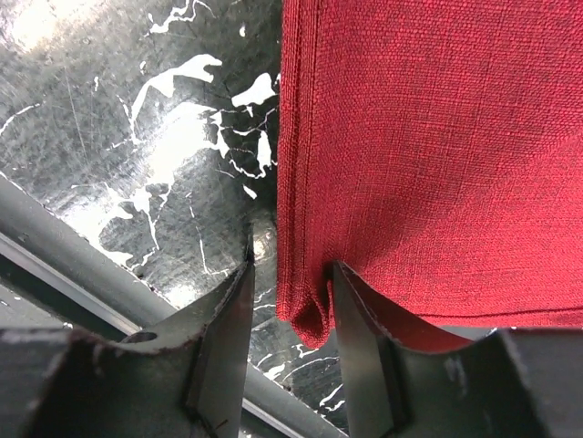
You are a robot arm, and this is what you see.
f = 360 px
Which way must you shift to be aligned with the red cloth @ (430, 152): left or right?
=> Right.
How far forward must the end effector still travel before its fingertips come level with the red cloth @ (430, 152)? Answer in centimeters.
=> Approximately 1.7cm.
